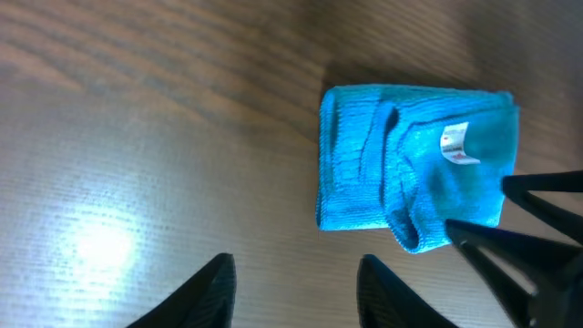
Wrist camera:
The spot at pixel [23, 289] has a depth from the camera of 18.1 cm.
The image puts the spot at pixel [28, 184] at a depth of 17.3 cm.
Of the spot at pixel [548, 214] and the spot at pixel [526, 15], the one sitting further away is the spot at pixel [526, 15].
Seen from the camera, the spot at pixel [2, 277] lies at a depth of 17.6 cm.
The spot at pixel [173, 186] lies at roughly 19.7 cm from the camera.
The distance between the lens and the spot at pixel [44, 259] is 18.1 cm.
